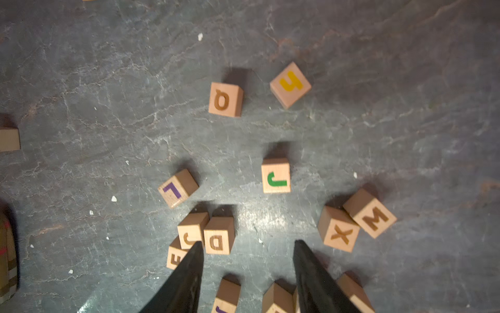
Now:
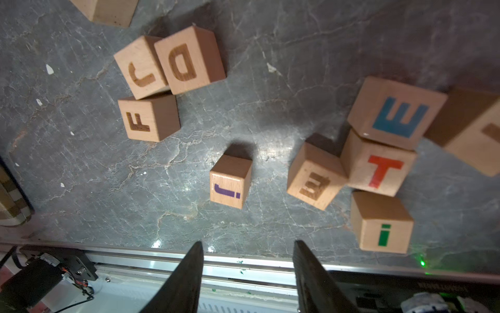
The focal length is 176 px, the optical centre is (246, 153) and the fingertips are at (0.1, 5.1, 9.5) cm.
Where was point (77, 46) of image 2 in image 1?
[143, 195]
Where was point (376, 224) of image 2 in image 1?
out of view
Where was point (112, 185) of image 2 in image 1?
[122, 281]
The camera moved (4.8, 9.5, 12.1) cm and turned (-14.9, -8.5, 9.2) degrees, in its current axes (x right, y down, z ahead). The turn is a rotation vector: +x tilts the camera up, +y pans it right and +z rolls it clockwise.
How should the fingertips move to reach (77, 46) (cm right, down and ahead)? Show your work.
Same point in image 1: (143, 195)
Lens distortion: small, but non-square pixels can throw off triangulation
Depth by eye: about 15.6 cm
Right of the camera: about -15.2 cm
Down from the camera: about -8.9 cm
Offset = (right, down, depth) - fingertips = (-15.2, -8.9, 15.6) - (0.1, 5.1, 9.5) = (-15.3, -14.0, 6.1) cm
Between the fingers? no
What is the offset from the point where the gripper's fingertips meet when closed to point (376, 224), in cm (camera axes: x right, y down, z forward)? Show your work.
Same point in image 1: out of view, so can't triangulate
Depth by eye: about 12.2 cm
Right of the camera: about 9.0 cm
Down from the camera: about 4.6 cm
Offset = (right, down, depth) - fingertips = (9.0, 4.6, 12.2) - (0.1, 5.1, 9.5) = (8.9, -0.5, 2.7) cm
Between the fingers? no
